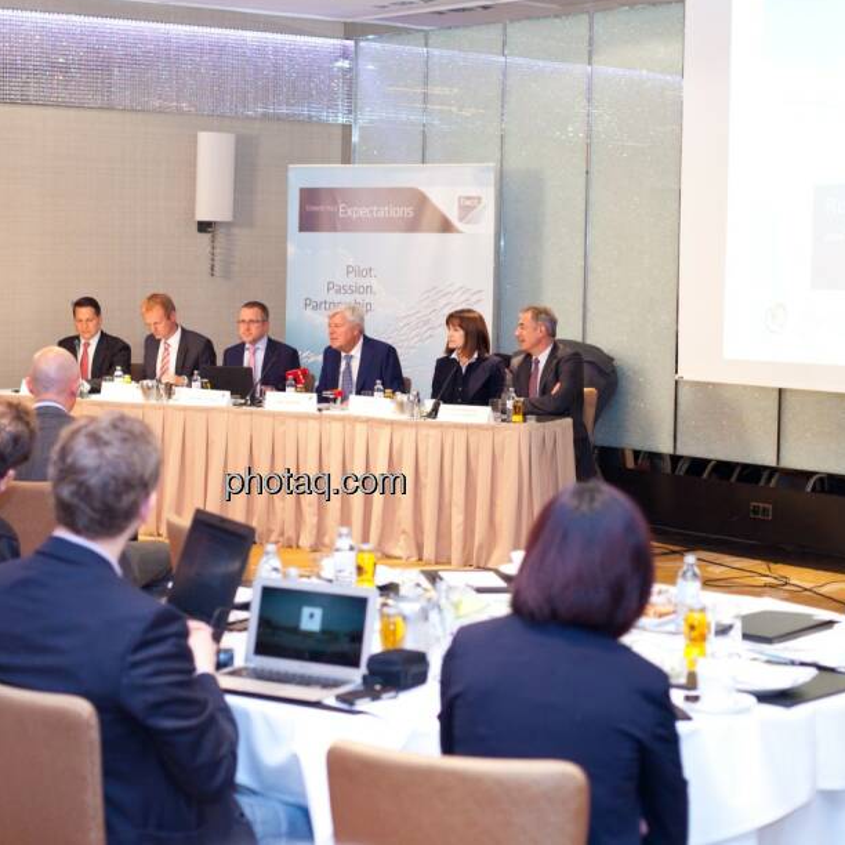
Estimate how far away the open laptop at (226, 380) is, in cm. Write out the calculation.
Edges: (200, 379), (254, 381)
True size: about 30.0 cm
Size in pixels = sqrt((254 - 200)^2 + (381 - 379)^2) = 54 px
Focal length: about 1600 px
Distance from the camera = focal length * true size / size in pixels = 1600 * 30.0 / 54 = 888.9 cm
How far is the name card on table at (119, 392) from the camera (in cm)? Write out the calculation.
Edges: (94, 397), (144, 398)
True size: about 28.7 cm
Size in pixels = sqrt((144 - 94)^2 + (398 - 397)^2) = 50 px
Distance from the camera = focal length * true size / size in pixels = 1600 * 28.7 / 50 = 918.4 cm
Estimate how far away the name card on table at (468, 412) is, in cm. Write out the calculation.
Edges: (437, 412), (493, 416)
True size: about 28.7 cm
Size in pixels = sqrt((493 - 437)^2 + (416 - 412)^2) = 56 px
Distance from the camera = focal length * true size / size in pixels = 1600 * 28.7 / 56 = 820.0 cm
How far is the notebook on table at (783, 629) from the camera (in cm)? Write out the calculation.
Edges: (740, 622), (837, 622)
True size: about 23.3 cm
Size in pixels = 837 - 740 = 97 px
Distance from the camera = focal length * true size / size in pixels = 1600 * 23.3 / 97 = 384.3 cm
